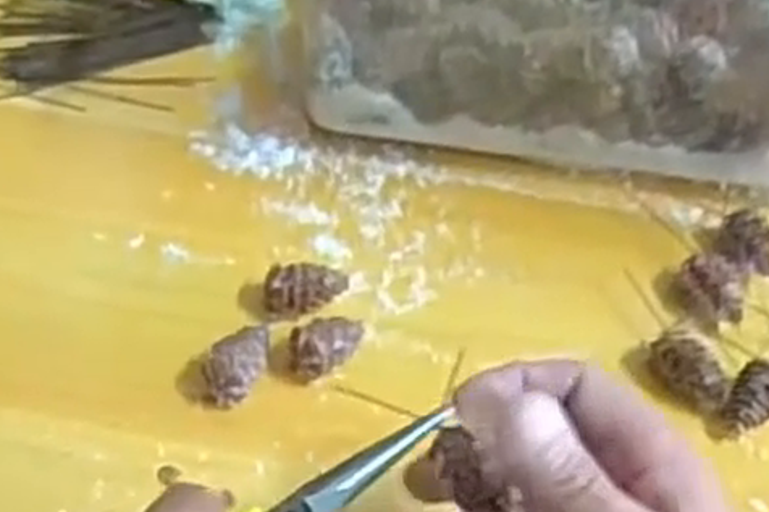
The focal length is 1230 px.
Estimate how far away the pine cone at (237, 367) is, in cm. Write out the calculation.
Opposite edges: (270, 330), (200, 400)
True size ~ 4.0 cm
Size in the image = sqrt((270 - 200)**2 + (400 - 330)**2) = 99 px
Distance from the camera = focal length * true size / size in the image = 1230 * 4.0 / 99 = 49.7 cm
